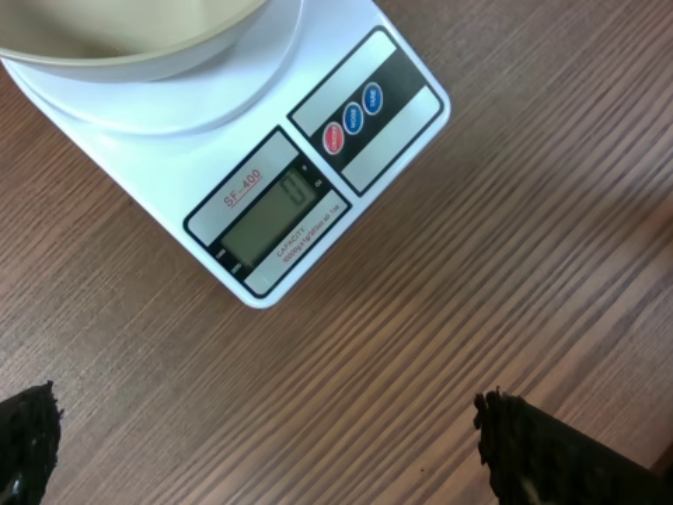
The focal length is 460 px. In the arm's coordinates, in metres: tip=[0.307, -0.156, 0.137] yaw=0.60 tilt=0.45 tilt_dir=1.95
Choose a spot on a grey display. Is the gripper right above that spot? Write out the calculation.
Grey display: at (276, 215)
Going straight down, the gripper lands at: (248, 310)
Offset right in the picture ≈ 0.011 m
Offset up in the picture ≈ 0.050 m
Picture right, in the arm's axes = (cos(yaw), sin(yaw)) = (cos(0.60), sin(0.60)) = (0.825, 0.565)
Picture up, in the arm's axes = (-sin(yaw), cos(yaw)) = (-0.565, 0.825)
Move = offset right × picture right + offset up × picture up = 0.011 × (0.825, 0.565) + 0.050 × (-0.565, 0.825) = (-0.019, 0.047) m
New position = tip + move = (0.307, -0.156) + (-0.019, 0.047) = (0.288, -0.109) m
Length of the move = √((-0.019)² + 0.047²) = 0.051 m
Lined up (within 0.02 m)? 0.051 ≥ 0.02, so no
